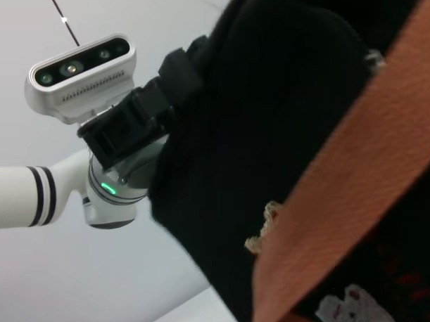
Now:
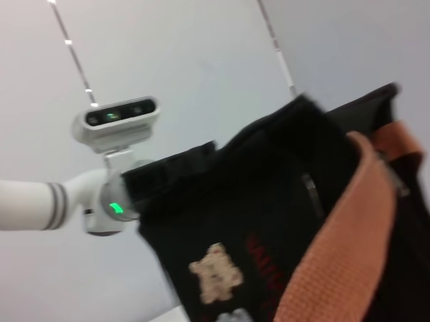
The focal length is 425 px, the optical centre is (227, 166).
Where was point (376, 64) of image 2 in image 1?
out of view
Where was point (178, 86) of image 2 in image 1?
[190, 33]
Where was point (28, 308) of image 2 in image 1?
[51, 301]
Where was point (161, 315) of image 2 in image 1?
[197, 296]
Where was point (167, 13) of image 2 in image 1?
out of view
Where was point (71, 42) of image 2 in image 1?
out of view
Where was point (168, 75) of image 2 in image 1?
[177, 21]
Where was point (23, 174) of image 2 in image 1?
[25, 154]
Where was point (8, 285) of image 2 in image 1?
[26, 278]
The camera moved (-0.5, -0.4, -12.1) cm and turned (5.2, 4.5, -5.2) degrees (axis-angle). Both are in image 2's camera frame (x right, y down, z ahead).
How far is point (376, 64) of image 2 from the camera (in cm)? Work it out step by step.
In image 1: out of view, so can't triangulate
Depth ≈ 67.9 cm
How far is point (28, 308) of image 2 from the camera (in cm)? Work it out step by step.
In image 1: (51, 301)
Lens distortion: small
Without the rotation = (51, 301) rotated by (-5.2, -4.5, 5.2) degrees = (-11, 331)
Parallax in x = -11 − 28 = -39 px
Pixels from centre = -11 − 227 = -238 px
Depth = (focal length × move right − pixels from centre × move ahead) ÷ parallax = (425 × (-0.5) − (-238) × (-12.1)) ÷ (-39) = (-212.5 − 2879.8) ÷ (-39) = -3092.3 ÷ (-39) = 79.3 cm
